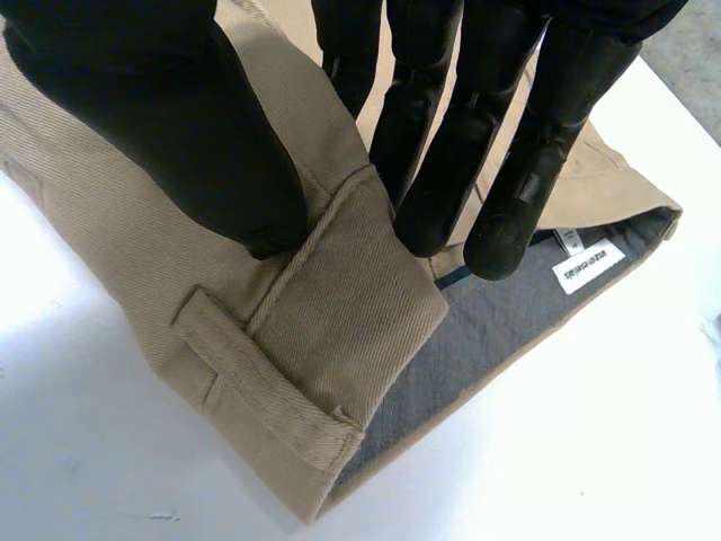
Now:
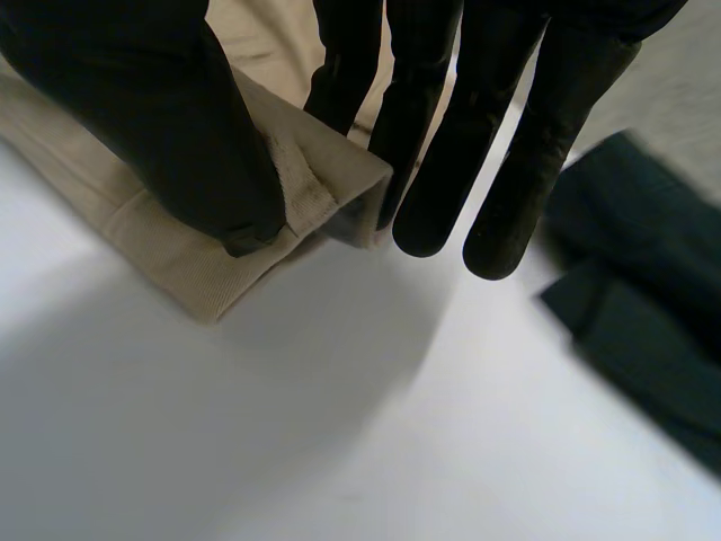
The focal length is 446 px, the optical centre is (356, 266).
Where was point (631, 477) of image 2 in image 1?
out of view
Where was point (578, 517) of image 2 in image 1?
out of view
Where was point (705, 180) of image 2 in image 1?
out of view
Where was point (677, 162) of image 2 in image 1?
out of view
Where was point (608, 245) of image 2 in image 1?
out of view
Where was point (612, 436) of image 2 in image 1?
out of view
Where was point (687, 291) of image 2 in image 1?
out of view
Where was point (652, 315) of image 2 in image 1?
out of view
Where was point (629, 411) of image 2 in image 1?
out of view
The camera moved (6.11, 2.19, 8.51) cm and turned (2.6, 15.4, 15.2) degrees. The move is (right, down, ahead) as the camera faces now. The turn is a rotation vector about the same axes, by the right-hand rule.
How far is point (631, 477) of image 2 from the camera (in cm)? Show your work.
Match in image 1: out of view, so can't triangulate
Depth by eye ≈ 17.5 cm
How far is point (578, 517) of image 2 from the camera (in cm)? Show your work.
Match in image 1: out of view, so can't triangulate
Depth by eye ≈ 14.7 cm
